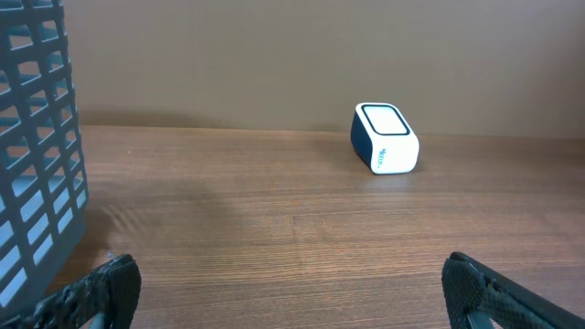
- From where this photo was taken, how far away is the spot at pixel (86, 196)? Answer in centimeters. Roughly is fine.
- Approx. 32 cm.
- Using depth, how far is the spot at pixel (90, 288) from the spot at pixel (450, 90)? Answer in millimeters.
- Approx. 719 mm.
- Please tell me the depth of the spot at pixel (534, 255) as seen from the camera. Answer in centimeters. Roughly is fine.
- Approx. 37 cm.
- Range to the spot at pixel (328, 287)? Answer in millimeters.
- Approx. 300 mm.
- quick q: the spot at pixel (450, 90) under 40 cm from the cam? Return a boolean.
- False
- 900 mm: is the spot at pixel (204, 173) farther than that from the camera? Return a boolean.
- False
